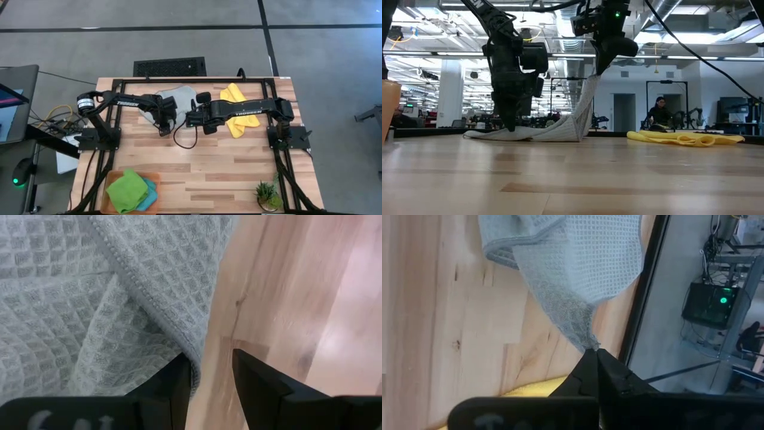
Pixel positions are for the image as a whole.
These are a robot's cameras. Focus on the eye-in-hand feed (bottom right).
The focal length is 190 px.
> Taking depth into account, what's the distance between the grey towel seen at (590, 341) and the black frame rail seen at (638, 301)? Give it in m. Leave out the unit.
0.300
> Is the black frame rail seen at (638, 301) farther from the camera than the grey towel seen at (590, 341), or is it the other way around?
black frame rail
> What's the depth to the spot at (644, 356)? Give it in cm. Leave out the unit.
218.0
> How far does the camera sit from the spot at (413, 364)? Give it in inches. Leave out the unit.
7.7
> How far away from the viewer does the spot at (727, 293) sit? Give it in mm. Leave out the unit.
2126
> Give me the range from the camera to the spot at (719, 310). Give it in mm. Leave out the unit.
2188
